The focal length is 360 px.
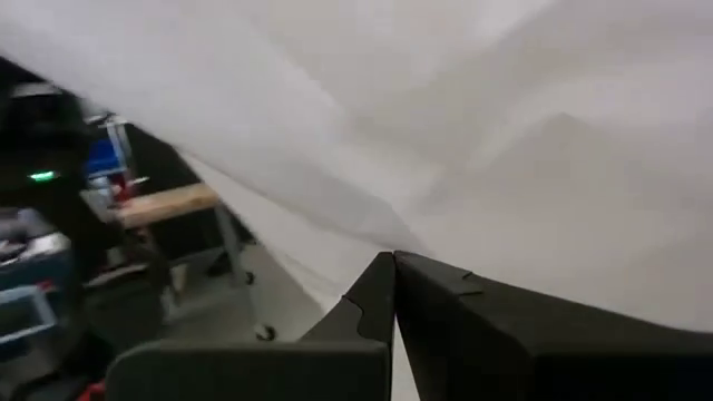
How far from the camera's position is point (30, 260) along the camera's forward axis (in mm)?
1735

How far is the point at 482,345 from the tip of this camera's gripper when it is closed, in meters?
0.056

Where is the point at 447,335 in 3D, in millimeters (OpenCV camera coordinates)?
(16, 24, 65)

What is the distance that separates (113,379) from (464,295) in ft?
0.188

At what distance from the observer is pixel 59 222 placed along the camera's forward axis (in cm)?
30.2

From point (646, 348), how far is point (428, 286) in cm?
4.6

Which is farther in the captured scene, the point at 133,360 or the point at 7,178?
the point at 7,178

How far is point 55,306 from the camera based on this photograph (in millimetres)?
1778

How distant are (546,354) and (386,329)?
30mm

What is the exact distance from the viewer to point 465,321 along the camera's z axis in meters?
0.063

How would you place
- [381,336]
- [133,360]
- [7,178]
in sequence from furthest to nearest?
[7,178] > [381,336] > [133,360]

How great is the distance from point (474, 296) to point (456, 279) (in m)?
0.013

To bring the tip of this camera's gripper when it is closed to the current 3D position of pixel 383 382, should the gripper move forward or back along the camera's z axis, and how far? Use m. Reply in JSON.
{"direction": "back", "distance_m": 0.074}

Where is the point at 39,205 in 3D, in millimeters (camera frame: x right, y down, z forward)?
(-240, 2, 269)

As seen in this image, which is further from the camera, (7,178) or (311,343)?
(7,178)

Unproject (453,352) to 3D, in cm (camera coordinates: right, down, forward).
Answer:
(1.6, 2.5, 6.1)

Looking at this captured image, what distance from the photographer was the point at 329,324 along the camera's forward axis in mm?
62

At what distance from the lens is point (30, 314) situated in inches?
68.62

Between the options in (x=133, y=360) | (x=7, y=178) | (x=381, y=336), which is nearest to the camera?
(x=133, y=360)

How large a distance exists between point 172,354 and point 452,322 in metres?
0.047

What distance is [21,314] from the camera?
68.10 inches

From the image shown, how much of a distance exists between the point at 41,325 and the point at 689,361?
242.1 cm

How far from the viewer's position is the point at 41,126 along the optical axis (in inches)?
8.59

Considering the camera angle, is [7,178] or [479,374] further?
[7,178]

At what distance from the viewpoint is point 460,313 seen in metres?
0.065

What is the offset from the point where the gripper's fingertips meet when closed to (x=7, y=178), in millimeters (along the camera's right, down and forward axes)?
(-231, -34, 116)
